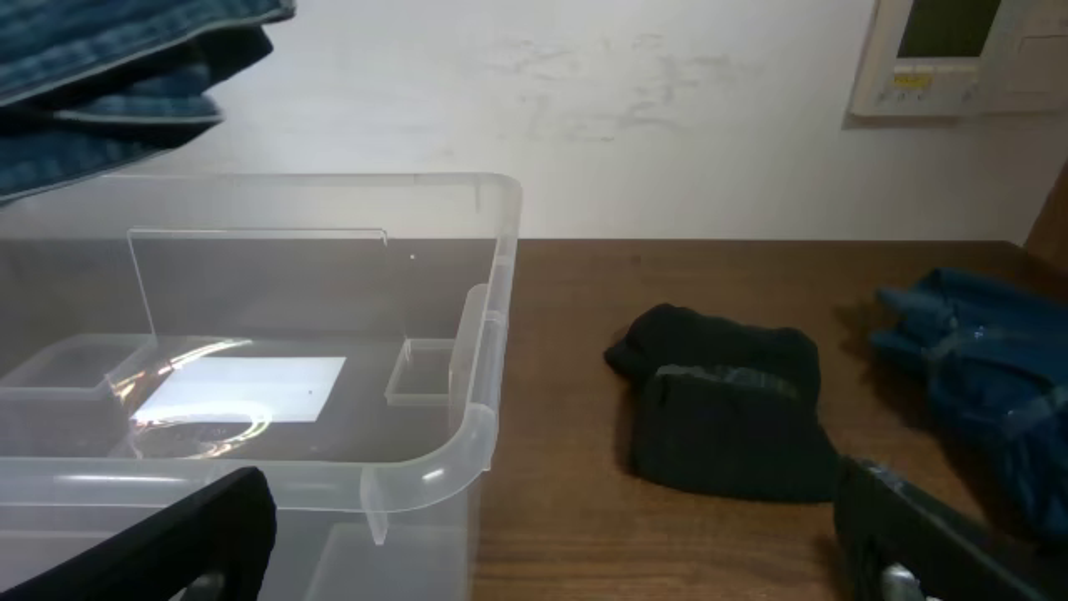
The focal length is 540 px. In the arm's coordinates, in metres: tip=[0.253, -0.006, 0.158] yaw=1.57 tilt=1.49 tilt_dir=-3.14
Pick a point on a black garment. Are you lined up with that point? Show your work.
Black garment: at (728, 439)
Where the gripper would land if lowered vertically: below the image
Offset right in the image: about 0.112 m
Offset up in the image: about 0.165 m
Image right, in the arm's axes = (cos(yaw), sin(yaw)) = (cos(1.57), sin(1.57)) = (0.001, 1.000)
Image up, in the arm's axes = (-sin(yaw), cos(yaw)) = (-1.000, 0.001)
Move = offset right * image right + offset up * image up = 0.112 * (0.001, 1.000) + 0.165 * (-1.000, 0.001) = (-0.165, 0.112) m
Target = tip + move = (0.253, -0.006) + (-0.165, 0.112) = (0.088, 0.106) m
Length of the move = sqrt((-0.165)^2 + 0.112^2) = 0.199 m
Lined up (within 0.02 m)? 0.199 >= 0.02, so no
